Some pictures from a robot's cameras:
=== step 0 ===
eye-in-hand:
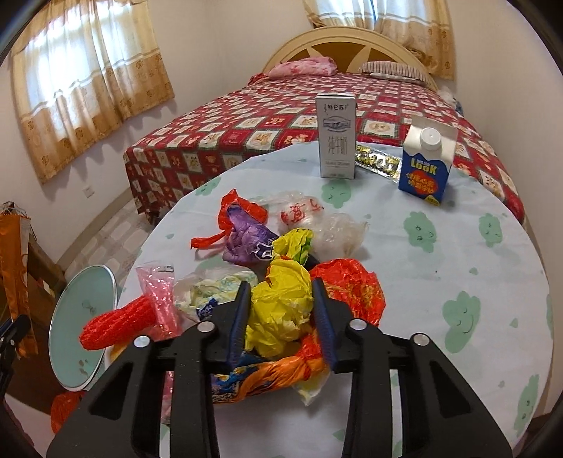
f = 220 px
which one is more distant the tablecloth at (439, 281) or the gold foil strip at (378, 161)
the gold foil strip
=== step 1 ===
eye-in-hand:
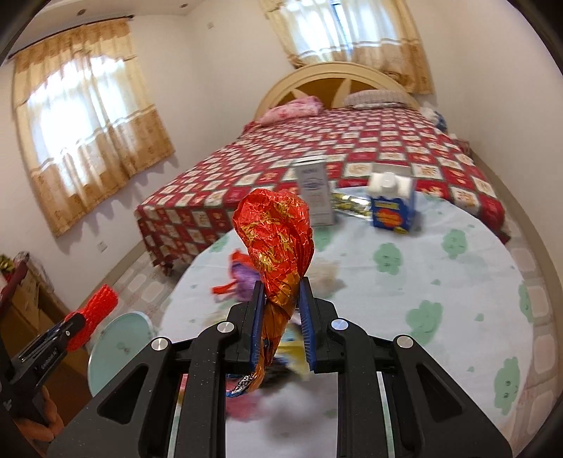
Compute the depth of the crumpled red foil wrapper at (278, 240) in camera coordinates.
11.9 centimetres
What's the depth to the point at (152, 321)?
112.9 centimetres
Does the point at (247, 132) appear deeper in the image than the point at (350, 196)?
yep
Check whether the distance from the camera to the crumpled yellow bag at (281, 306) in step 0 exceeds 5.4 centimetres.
yep
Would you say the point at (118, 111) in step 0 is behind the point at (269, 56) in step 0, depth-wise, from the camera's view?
nope
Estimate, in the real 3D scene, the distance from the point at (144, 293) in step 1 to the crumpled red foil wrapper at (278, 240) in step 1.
167.5 centimetres
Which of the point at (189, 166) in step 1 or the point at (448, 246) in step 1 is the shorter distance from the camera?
the point at (448, 246) in step 1
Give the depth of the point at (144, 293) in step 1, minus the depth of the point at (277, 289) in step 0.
125.6 centimetres
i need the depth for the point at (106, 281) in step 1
152.4 centimetres
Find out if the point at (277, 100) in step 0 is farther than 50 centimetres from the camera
yep
